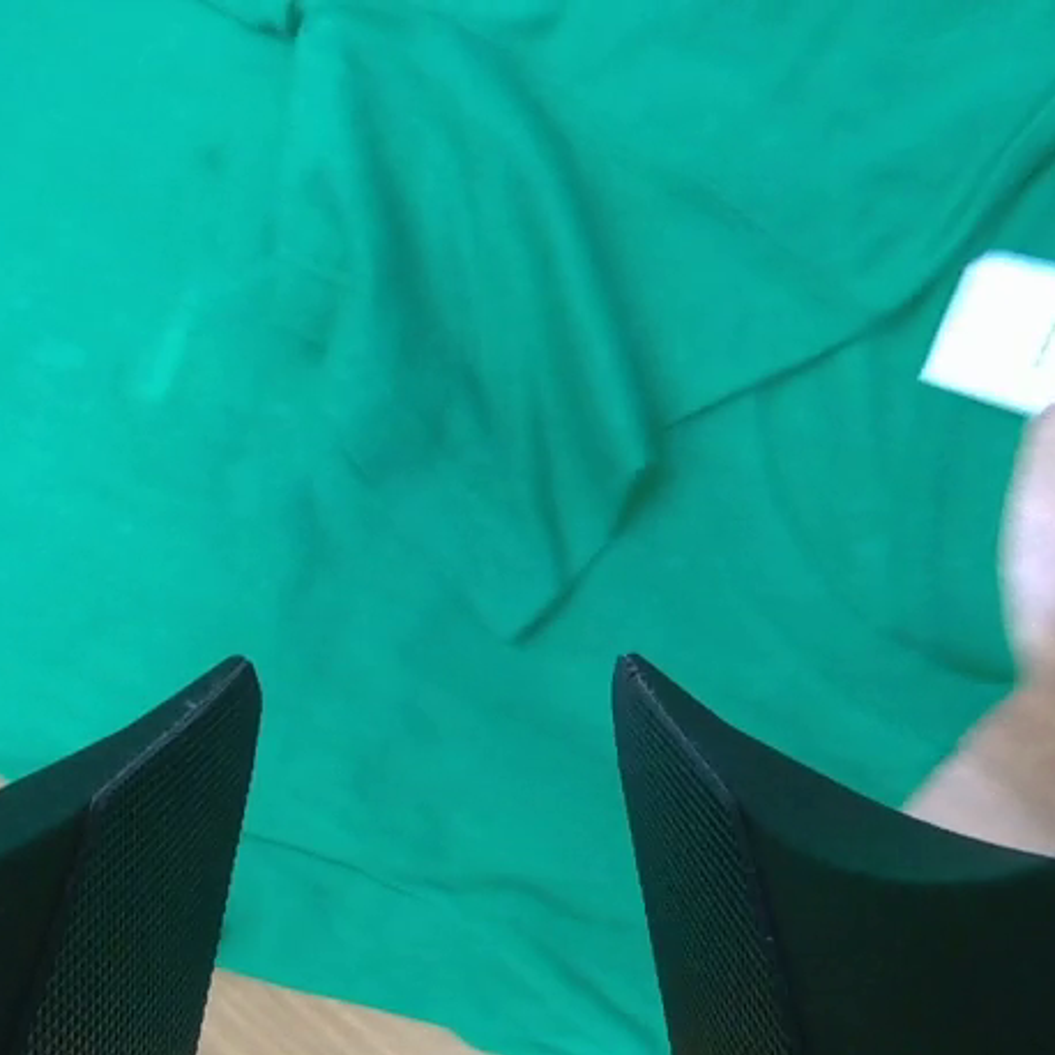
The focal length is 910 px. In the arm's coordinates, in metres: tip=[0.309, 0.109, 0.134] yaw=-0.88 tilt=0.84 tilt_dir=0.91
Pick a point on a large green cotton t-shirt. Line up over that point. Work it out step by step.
Large green cotton t-shirt: at (443, 355)
Going straight down, the gripper lands at: (542, 602)
Gap right in the picture ≈ -0.028 m
Gap up in the picture ≈ 0.071 m
Picture right, in the arm's axes = (cos(yaw), sin(yaw)) = (cos(-0.88), sin(-0.88)) = (0.637, -0.771)
Picture up, in the arm's axes = (-sin(yaw), cos(yaw)) = (0.771, 0.637)
Move = gap right × picture right + gap up × picture up = -0.028 × (0.637, -0.771) + 0.071 × (0.771, 0.637) = (0.037, 0.067) m
New position = tip + move = (0.309, 0.109) + (0.037, 0.067) = (0.346, 0.176) m
Length of the move = √(0.037² + 0.067²) = 0.077 m
Lined up before moving (within 0.02 m)? 0.077 ≥ 0.02, so no
